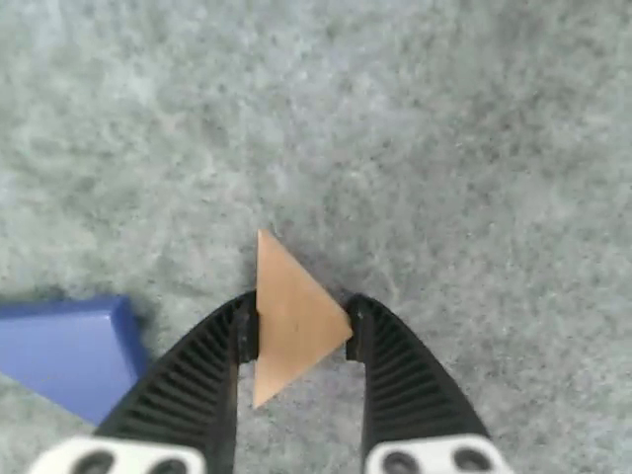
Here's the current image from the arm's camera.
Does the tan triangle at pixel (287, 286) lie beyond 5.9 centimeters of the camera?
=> yes
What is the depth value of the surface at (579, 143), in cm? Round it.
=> 11 centimeters
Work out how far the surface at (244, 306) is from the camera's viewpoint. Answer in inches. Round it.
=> 4 inches
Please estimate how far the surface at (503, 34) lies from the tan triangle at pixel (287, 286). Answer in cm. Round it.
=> 8 centimeters
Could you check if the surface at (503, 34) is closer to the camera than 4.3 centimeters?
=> no
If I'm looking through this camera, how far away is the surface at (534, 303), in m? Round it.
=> 0.12 meters
